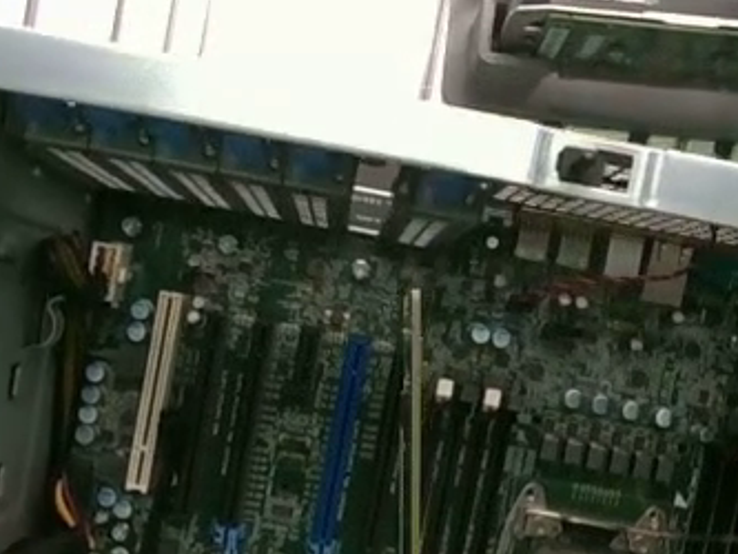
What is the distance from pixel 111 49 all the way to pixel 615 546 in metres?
0.289

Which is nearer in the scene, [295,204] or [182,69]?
[182,69]

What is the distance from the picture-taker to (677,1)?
0.331m

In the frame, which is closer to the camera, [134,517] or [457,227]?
[457,227]

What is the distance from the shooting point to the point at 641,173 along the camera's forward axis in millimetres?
237

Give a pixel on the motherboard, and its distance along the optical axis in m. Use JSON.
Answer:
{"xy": [293, 506], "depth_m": 0.376}

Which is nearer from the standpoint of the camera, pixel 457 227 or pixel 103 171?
pixel 457 227

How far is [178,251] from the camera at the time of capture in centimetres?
38.2

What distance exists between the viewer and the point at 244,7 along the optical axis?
40.4cm

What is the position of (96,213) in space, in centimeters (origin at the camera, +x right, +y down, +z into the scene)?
(-11.8, -2.7, 38.0)

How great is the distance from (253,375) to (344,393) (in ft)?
0.132

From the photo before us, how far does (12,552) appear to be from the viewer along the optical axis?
306 mm

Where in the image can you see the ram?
(415, 484)

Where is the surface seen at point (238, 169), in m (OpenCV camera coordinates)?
(-0.040, -0.032, 0.274)

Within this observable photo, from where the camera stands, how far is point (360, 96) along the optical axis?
9.20 inches

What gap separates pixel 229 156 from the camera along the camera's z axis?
269 mm

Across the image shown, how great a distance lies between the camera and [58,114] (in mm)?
263

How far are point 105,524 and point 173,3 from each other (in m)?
0.233

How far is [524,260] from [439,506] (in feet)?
0.373
